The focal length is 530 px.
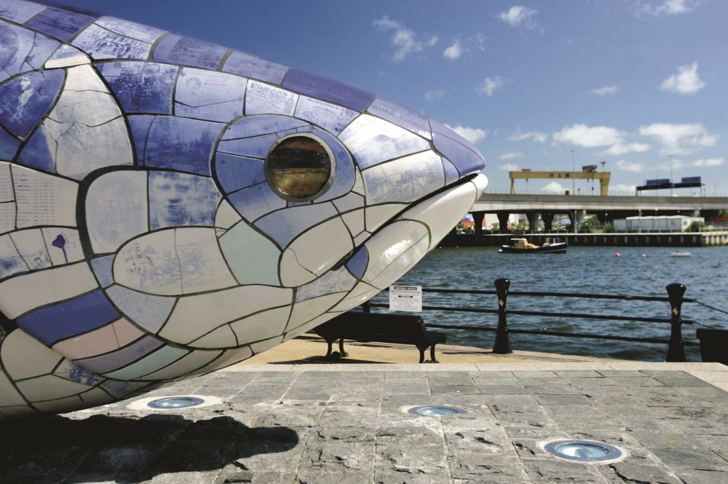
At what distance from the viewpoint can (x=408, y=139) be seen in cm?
262

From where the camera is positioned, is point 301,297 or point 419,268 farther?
point 419,268

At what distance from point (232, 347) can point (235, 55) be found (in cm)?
150

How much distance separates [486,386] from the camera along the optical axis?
16.5ft

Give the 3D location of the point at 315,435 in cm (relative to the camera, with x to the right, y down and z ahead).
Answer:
(-33, 133, 364)

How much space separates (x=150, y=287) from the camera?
2.42 metres

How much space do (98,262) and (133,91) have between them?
0.81 meters

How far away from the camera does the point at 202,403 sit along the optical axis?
447 cm

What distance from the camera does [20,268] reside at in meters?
2.36

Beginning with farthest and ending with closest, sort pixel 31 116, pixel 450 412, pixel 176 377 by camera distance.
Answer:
pixel 450 412, pixel 176 377, pixel 31 116

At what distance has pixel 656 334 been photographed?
46.8 ft

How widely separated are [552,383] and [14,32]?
498 centimetres

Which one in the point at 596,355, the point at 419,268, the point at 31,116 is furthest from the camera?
the point at 419,268

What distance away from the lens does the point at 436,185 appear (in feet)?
8.60

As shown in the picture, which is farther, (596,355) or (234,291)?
(596,355)

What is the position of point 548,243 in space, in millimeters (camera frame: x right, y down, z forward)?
(22628, 214, 66096)

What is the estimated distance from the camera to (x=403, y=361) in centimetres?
761

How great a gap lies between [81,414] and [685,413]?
4734 millimetres

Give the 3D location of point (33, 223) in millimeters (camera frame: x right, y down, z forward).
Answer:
(-1497, -82, 2339)

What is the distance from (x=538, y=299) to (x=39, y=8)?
817 inches

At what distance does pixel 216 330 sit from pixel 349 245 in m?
0.78

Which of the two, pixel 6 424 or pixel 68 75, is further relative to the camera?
pixel 6 424

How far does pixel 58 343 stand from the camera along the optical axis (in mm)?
2458
